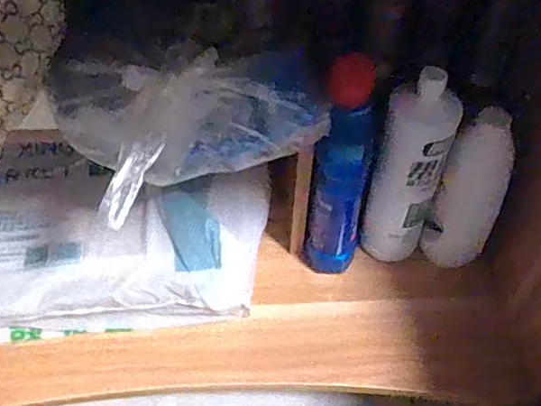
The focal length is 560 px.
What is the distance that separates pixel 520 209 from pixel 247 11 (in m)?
0.359

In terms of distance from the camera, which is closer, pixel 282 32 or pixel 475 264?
pixel 282 32

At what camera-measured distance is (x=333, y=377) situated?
63.7 cm

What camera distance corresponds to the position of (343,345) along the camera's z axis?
0.650 metres

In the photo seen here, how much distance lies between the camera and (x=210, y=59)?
46.7 cm

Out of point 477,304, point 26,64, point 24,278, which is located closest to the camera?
point 26,64

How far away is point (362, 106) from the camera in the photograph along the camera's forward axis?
22.09 inches

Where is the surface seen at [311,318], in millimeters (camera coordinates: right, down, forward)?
(49, 136, 668)

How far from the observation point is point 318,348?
2.140 feet

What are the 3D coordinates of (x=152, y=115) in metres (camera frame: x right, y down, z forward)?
(-0.092, -0.069, 0.446)

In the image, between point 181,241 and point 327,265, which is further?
point 327,265

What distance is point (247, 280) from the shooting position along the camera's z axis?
64.1cm

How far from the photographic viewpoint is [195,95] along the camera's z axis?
0.458 m

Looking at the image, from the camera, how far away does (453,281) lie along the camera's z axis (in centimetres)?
68.4

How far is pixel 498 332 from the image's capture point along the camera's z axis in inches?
24.98

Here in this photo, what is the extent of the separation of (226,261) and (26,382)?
26.1cm

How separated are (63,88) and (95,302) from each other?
0.221m

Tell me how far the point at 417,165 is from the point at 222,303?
0.256 m

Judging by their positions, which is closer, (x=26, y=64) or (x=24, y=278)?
(x=26, y=64)

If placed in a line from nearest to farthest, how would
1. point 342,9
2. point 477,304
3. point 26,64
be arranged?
point 26,64
point 342,9
point 477,304

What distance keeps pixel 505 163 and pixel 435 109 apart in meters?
0.126

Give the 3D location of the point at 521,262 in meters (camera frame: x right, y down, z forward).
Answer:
(0.277, 0.065, 0.611)

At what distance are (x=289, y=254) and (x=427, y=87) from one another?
0.962 ft
